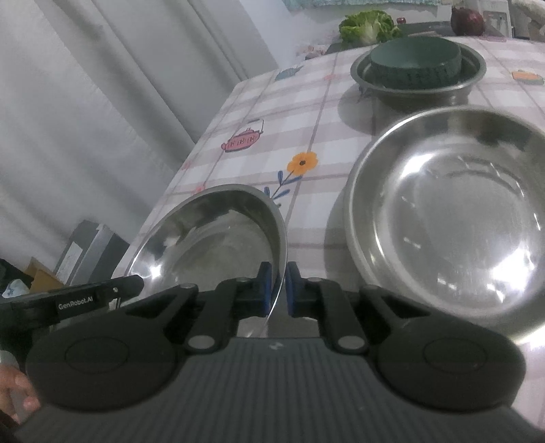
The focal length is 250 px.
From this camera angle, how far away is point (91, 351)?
0.04m

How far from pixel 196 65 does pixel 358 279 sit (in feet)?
5.47

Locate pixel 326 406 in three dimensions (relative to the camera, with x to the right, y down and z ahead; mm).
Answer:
(9, 37, 36)

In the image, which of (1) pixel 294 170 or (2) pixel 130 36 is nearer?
(1) pixel 294 170

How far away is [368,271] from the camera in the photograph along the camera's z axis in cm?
13.4

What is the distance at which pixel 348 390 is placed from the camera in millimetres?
40

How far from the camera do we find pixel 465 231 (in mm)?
145

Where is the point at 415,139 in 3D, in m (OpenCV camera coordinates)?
(0.122, -0.060, 0.193)

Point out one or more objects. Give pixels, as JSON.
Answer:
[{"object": "dark green ribbed dish", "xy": [416, 61]}]

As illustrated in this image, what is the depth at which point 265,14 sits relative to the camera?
1.44 metres

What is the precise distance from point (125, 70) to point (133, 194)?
0.65 metres

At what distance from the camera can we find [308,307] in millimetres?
91

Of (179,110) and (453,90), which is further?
(179,110)

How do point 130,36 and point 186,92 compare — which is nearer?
point 130,36

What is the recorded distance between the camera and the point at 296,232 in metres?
0.22

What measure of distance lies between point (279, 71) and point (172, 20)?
1286mm

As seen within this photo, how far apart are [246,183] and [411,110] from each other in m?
0.21

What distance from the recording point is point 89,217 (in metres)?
0.95
